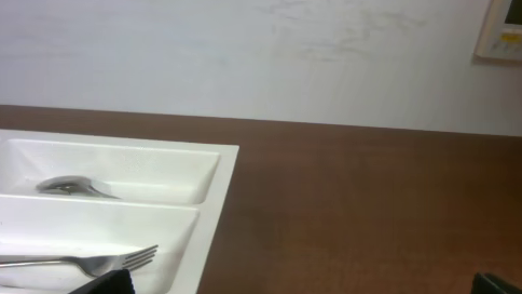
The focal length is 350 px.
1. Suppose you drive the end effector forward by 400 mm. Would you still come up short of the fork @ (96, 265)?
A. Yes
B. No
B. No
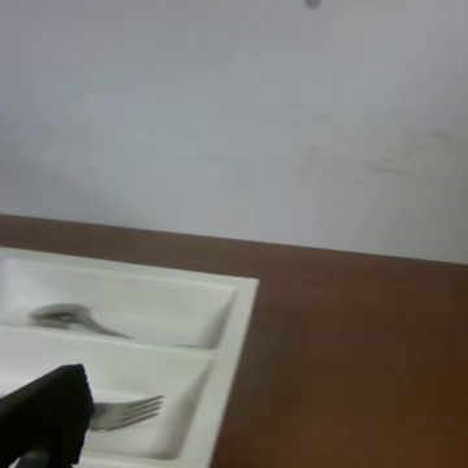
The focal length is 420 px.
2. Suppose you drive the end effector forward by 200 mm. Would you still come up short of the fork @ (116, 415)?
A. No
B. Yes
A. No
